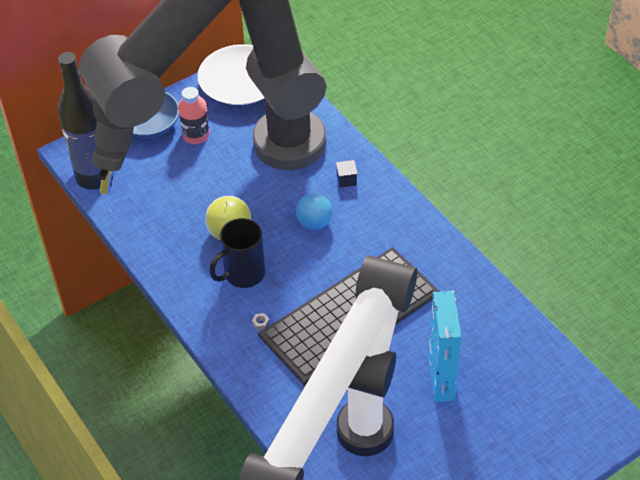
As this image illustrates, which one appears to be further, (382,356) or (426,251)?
(426,251)

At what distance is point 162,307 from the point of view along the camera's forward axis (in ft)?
7.381

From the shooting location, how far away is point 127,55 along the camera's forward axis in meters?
2.115

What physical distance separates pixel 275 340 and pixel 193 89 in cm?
54.9

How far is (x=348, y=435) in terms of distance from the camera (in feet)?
6.681

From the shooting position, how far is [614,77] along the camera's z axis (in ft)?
11.690

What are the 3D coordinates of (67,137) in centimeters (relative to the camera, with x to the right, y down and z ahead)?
(-46.0, -18.7, 233.4)

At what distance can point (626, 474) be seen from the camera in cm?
278.1

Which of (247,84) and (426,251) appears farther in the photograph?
(247,84)

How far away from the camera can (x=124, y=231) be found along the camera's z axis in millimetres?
2363

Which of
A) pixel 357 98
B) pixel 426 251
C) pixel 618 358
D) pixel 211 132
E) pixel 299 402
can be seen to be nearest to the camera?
pixel 299 402

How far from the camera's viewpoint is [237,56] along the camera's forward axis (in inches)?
103.38

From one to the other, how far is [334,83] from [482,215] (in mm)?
617

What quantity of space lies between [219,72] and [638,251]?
3.929 ft

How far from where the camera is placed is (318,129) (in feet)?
8.093

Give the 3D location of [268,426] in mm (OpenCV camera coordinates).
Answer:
(-84, 304, 2091)

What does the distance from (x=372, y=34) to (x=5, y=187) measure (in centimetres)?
113.0
